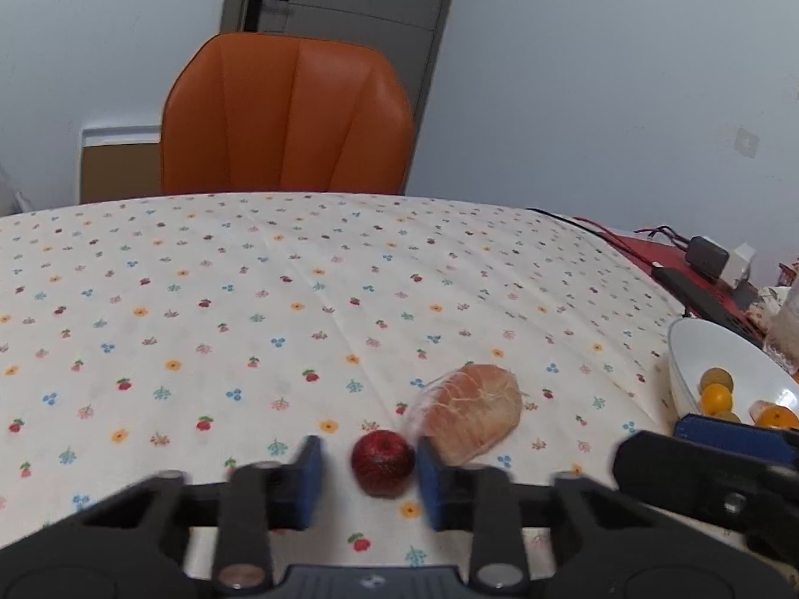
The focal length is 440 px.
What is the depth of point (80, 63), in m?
1.076
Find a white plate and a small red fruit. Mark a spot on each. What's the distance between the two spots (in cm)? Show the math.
White plate: at (697, 343), depth ≈ 26.0 cm
Small red fruit: at (382, 458), depth ≈ 15.4 cm
Difference across the image ≈ 24.1 cm
Depth difference = 26.0 - 15.4 = 10.6 cm
Straight-line distance = √(difference across the image² + depth difference²) = √(24.1² + 10.6²) = 26.3 cm
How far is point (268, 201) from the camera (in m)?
0.365
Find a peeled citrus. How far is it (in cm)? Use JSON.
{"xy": [714, 400], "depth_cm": 21.7}
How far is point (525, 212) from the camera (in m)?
0.488
